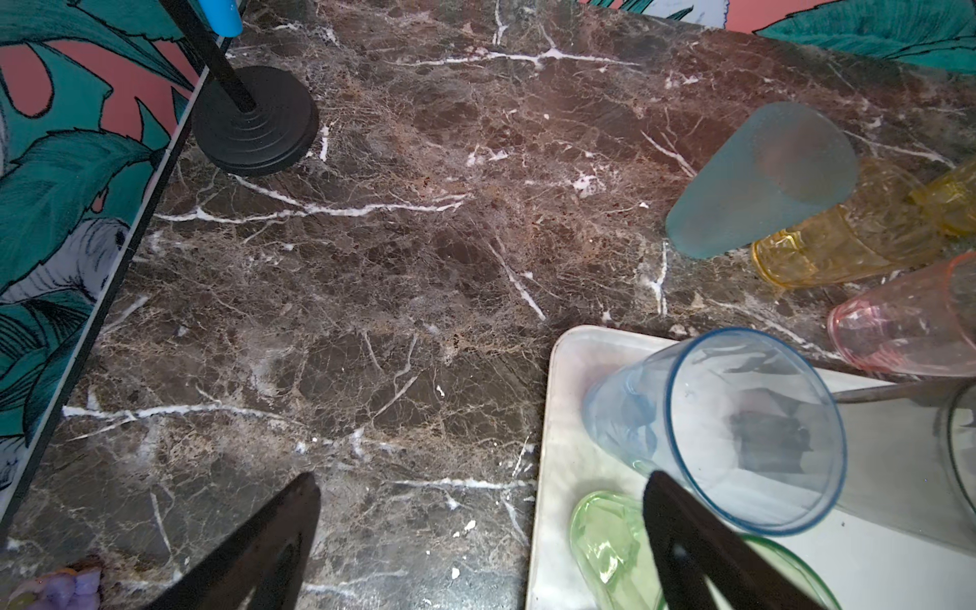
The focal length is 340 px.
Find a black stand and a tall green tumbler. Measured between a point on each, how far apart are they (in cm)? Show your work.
Black stand: at (255, 113), depth ≈ 32.3 cm
Tall green tumbler: at (781, 172), depth ≈ 22.8 cm
Gap across the image ≈ 42.1 cm
Depth gap = 32.3 - 22.8 = 9.5 cm
Distance = sqrt(gap across the image^2 + depth gap^2) = sqrt(42.1^2 + 9.5^2) = 43.2 cm
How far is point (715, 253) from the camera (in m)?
0.314
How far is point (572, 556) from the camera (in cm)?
25.5
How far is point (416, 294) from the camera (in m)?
0.307
